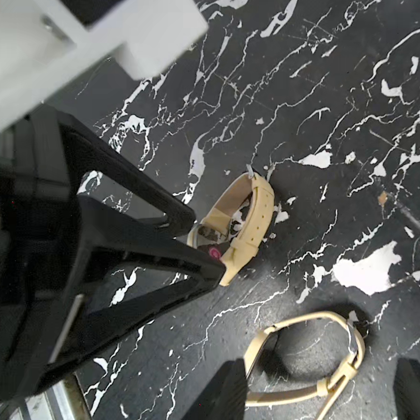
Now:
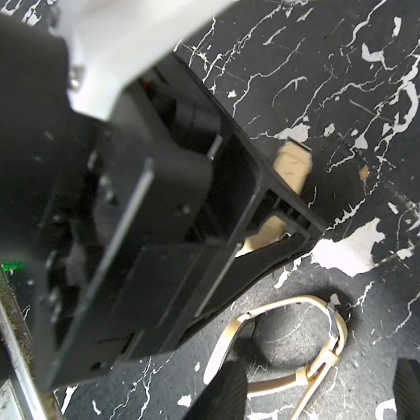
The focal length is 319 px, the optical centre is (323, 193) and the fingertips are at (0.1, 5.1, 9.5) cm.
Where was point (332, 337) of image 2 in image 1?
[351, 352]
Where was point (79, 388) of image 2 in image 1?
[108, 391]
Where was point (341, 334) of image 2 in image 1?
[360, 349]
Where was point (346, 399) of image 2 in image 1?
[363, 411]
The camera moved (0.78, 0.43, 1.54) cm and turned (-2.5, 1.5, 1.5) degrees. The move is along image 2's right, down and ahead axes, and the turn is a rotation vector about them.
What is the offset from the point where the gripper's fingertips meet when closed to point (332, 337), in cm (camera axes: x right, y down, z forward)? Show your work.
Same point in image 1: (351, 352)
Lens distortion: small
Corrected for the turn = (351, 352) rotated by (2.5, -1.5, -1.5) degrees = (346, 334)
Shift in x = 346 - 332 = 14 px
Pixels from centre = 346 - 323 = 23 px
Depth = (focal length * move right - pixels from centre * move ahead) / shift = (319 * 0.78 - 23 * 1.54) / 14 = (248.82 - 35.42) / 14 = 213.4 / 14 = 15.2 cm
Right of the camera: about 0.4 cm
Down from the camera: about 6.5 cm
Offset = (right, down, depth) - fingertips = (0.4, 6.5, 15.2) - (0.1, 5.1, 9.5) = (0.3, 1.4, 5.7) cm
Would closing now pinch that exact spot? no
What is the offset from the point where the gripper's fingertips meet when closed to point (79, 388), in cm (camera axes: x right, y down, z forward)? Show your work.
Same point in image 1: (108, 391)
Lens distortion: small
Corrected for the turn = (108, 391) rotated by (2.5, -1.5, -1.5) degrees = (107, 381)
Shift in x = 107 - 79 = 28 px
Pixels from centre = 107 - 323 = -216 px
Depth = (focal length * move right - pixels from centre * move ahead) / shift = (319 * 0.78 - (-216) * 1.54) / 28 = (248.82 - (-332.64)) / 28 = 581.46 / 28 = 20.8 cm
Right of the camera: about -15.9 cm
Down from the camera: about 11.9 cm
Offset = (right, down, depth) - fingertips = (-15.9, 11.9, 20.8) - (0.1, 5.1, 9.5) = (-16.0, 6.8, 11.3) cm
Would closing now pinch that exact spot? no
